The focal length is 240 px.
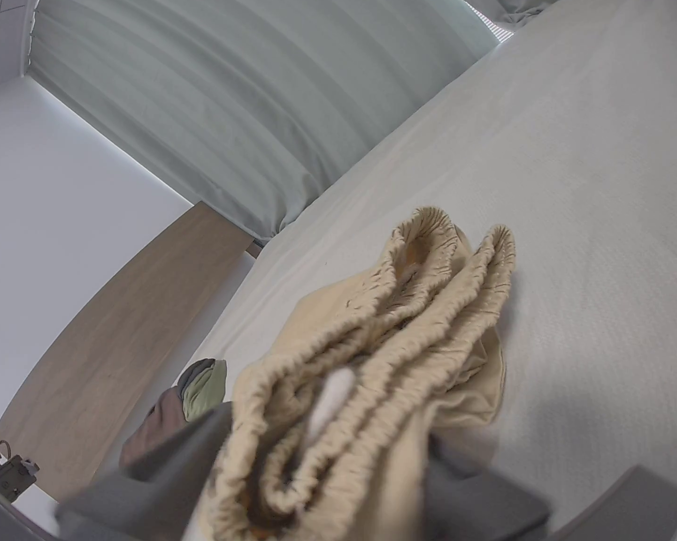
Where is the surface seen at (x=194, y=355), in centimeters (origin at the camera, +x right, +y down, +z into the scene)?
(-50.7, 30.5, 73.7)

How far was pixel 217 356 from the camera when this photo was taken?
522 mm

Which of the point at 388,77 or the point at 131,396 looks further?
the point at 388,77

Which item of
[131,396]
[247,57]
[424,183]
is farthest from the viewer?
[247,57]

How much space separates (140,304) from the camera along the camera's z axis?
778mm

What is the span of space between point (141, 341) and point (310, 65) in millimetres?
1237

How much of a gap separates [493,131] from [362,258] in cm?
23.7

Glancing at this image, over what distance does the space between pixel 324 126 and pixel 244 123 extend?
14.12 inches

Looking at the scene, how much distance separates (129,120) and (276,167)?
93.8cm

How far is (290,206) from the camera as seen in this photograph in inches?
46.66

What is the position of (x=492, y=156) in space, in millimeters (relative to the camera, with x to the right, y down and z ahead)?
(168, -121, 229)

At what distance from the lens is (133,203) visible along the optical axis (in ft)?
3.213

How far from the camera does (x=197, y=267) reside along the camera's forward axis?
103.1 centimetres

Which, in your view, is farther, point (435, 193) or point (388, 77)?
point (388, 77)

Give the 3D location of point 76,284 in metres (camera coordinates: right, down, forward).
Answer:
(-1.061, 0.047, 0.642)

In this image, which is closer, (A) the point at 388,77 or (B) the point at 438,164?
(B) the point at 438,164

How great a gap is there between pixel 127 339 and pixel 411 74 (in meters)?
1.435

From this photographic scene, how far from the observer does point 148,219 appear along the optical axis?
1.007 m

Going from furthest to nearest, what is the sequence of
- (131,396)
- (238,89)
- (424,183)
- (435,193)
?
(238,89), (131,396), (424,183), (435,193)

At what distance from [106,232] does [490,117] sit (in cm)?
140.3

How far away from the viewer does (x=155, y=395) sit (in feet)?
2.231

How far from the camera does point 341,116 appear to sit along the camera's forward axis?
34.60 inches

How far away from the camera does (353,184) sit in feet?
2.295
